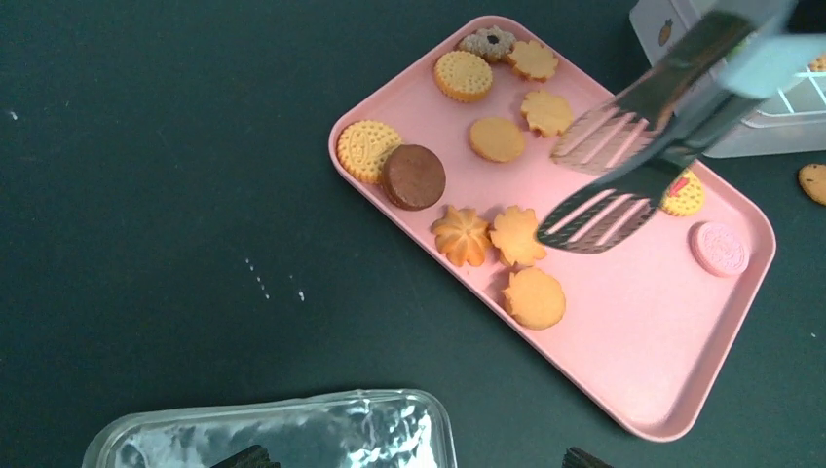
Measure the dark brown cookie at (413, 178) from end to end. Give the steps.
Actual size ≈ 4.4 cm
Edge pixels: (413, 144), (413, 210)
Apparent size = 210 - 144 = 66 px
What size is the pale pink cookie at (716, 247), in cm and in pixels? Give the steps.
Actual size ≈ 4.6 cm
Edge pixels: (696, 227), (741, 272)
Apparent size = √((741 - 696)² + (272 - 227)²) = 64 px
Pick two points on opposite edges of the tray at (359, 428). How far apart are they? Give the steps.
Actual size ≈ 18.3 cm
Edge pixels: (104, 428), (450, 428)
Apparent size = 450 - 104 = 346 px
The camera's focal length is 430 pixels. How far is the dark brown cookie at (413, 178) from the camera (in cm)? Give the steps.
Depth = focal length · actual size / apparent size = 430 · 4.4 / 66 = 28.7 cm
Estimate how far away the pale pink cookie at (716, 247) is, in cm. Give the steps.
Depth = focal length · actual size / apparent size = 430 · 4.6 / 64 = 30.9 cm
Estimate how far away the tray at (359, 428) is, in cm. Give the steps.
Depth = focal length · actual size / apparent size = 430 · 18.3 / 346 = 22.7 cm
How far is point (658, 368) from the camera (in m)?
0.28
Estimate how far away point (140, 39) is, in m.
0.32
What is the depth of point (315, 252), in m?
0.28
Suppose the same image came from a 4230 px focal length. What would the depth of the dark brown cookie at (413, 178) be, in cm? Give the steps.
Depth = focal length · actual size / apparent size = 4230 · 4.4 / 66 = 282.0 cm
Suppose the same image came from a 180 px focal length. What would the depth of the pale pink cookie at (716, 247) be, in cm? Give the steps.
Depth = focal length · actual size / apparent size = 180 · 4.6 / 64 = 12.9 cm
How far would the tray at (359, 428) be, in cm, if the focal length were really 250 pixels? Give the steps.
Depth = focal length · actual size / apparent size = 250 · 18.3 / 346 = 13.2 cm
